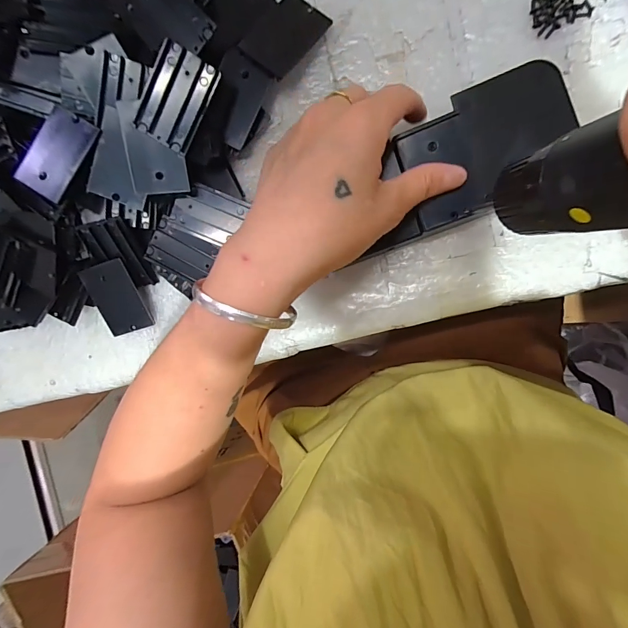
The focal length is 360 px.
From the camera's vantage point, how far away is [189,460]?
21.6cm

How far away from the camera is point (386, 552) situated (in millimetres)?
161

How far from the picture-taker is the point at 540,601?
5.32 inches

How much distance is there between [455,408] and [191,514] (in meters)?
0.186

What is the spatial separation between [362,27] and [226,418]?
10.60 inches

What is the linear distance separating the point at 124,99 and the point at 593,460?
1.053 feet

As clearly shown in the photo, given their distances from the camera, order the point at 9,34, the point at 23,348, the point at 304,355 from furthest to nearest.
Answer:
the point at 304,355
the point at 23,348
the point at 9,34

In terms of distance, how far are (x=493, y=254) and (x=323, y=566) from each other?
0.209 meters

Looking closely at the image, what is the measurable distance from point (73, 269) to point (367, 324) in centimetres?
21.9

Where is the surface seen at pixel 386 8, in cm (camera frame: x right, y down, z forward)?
(4.7, -19.9, 23.2)

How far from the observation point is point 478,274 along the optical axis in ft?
0.792

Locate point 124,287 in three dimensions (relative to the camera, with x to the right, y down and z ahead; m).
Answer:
(-0.143, -0.020, 0.269)

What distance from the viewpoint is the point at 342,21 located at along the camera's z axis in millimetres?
235

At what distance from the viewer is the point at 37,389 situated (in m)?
0.308

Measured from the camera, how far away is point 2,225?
252 millimetres

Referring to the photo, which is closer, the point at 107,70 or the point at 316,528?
the point at 316,528

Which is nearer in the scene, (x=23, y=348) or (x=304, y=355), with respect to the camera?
(x=23, y=348)

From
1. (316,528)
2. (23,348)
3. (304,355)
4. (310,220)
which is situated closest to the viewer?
(310,220)

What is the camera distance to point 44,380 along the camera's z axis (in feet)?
1.003

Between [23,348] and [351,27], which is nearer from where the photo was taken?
[351,27]

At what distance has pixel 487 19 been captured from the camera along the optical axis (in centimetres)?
22.4

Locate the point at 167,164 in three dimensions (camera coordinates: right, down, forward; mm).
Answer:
(-95, -97, 232)

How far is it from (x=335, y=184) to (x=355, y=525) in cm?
16.6
